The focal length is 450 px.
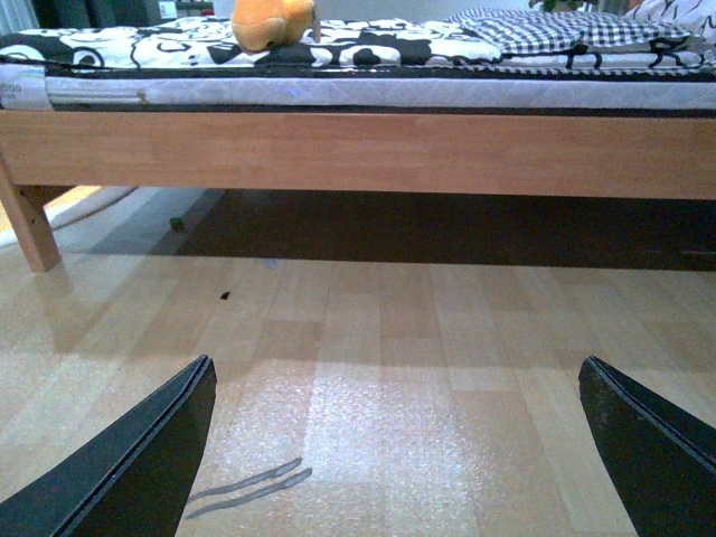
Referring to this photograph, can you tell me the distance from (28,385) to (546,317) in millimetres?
1071

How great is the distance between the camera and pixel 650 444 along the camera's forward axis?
8.0 cm

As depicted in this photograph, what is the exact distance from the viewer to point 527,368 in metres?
0.877

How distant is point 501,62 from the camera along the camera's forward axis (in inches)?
36.20

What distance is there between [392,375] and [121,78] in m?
0.846

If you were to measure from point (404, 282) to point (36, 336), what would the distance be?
2.754ft

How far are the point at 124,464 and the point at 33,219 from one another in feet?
4.244

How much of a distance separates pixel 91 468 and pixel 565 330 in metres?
1.034

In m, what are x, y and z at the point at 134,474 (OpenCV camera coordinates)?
(-0.036, 0.033, 0.071)

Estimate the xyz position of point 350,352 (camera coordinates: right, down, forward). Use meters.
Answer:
(-0.015, 0.163, 0.918)

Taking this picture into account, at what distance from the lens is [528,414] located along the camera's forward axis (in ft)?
2.546

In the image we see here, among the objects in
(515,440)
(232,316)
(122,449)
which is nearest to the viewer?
(122,449)

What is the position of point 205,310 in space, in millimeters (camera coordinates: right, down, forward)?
(-356, 86, 1036)

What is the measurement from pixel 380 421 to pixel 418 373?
0.462 ft

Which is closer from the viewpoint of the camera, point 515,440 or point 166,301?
point 515,440

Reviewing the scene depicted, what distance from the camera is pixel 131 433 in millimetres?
75

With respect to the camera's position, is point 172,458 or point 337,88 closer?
point 172,458

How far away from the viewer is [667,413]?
0.080 metres

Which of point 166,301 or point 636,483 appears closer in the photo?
point 636,483

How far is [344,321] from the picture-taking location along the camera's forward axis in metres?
1.002

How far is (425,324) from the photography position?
99.4cm

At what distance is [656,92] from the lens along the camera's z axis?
0.897 m

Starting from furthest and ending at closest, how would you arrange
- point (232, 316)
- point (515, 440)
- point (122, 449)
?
1. point (232, 316)
2. point (515, 440)
3. point (122, 449)
